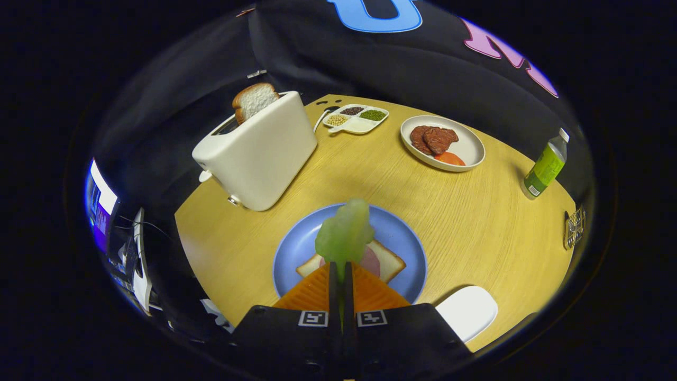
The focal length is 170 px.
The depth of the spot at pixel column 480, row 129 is 39 cm.
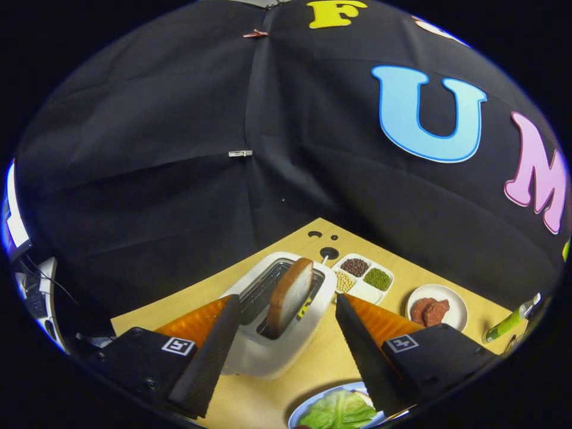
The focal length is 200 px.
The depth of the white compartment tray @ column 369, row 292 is 39 cm.
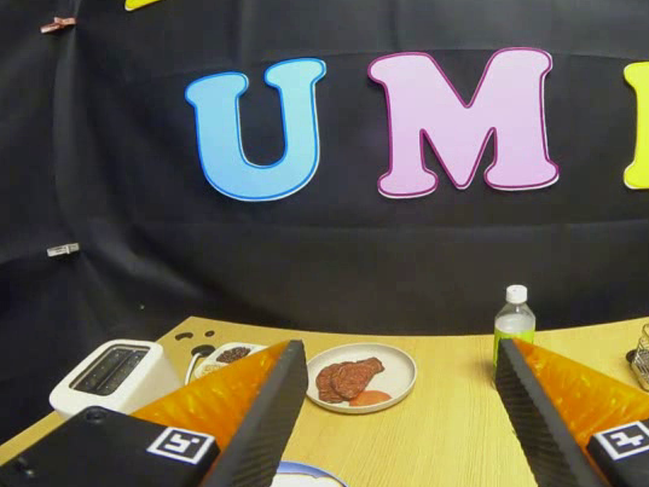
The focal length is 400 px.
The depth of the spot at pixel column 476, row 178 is 69 cm.
